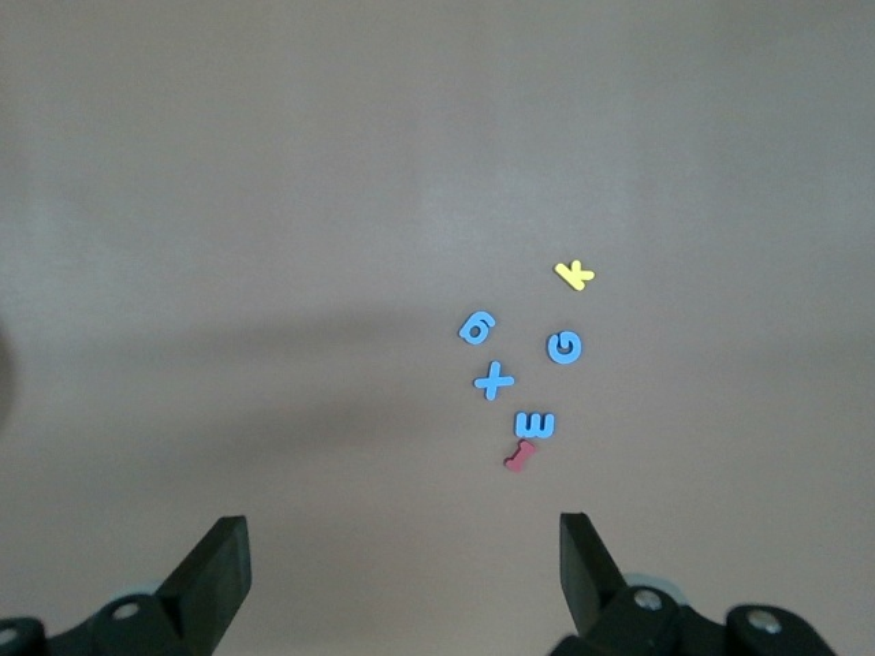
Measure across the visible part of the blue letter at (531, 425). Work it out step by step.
Actual span ≈ 3.8 cm
Opposite edges: (516, 425), (554, 425)
Span in the image = 554 - 516 = 38 px
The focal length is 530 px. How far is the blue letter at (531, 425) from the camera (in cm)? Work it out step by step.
Distance = focal length · actual span / span in the image = 530 · 3.8 / 38 = 53.0 cm
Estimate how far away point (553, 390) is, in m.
0.517
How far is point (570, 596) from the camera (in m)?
0.135
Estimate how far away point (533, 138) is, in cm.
48.9
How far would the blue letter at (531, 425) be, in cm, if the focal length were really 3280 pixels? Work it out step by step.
Distance = focal length · actual span / span in the image = 3280 · 3.8 / 38 = 328.0 cm
